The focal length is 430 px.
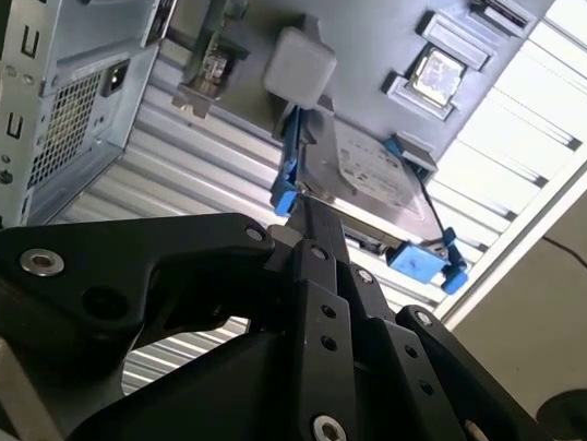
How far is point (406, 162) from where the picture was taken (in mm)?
340

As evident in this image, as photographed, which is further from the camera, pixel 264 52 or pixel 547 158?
pixel 547 158

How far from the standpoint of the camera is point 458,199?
15.41 inches

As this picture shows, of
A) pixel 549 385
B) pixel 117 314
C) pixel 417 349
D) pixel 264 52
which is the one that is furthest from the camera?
pixel 549 385

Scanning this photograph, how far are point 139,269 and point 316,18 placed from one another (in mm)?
284

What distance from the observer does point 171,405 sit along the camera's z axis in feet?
0.206

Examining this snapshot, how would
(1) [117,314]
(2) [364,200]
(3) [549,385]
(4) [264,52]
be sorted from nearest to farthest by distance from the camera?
1. (1) [117,314]
2. (2) [364,200]
3. (4) [264,52]
4. (3) [549,385]

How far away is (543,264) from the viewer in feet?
4.578

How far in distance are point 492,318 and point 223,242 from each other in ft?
5.344

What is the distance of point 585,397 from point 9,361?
2.182 m

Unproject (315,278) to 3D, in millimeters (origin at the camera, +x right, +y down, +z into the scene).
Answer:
(5, 14, 104)

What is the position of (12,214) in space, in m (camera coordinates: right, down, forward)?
(-0.137, -0.003, 0.211)

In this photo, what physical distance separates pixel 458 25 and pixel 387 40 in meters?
0.051

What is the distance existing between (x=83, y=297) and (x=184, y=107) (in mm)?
179

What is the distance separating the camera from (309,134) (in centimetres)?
28.4

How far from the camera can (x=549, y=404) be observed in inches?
68.39

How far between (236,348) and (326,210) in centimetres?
8.3

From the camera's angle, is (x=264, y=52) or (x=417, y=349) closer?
(x=417, y=349)

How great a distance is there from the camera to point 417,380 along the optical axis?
0.264 ft

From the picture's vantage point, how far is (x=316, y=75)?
0.662ft

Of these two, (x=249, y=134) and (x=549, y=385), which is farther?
(x=549, y=385)

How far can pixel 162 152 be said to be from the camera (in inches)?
14.76

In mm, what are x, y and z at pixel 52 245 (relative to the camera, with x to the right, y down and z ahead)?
(-42, 4, 76)
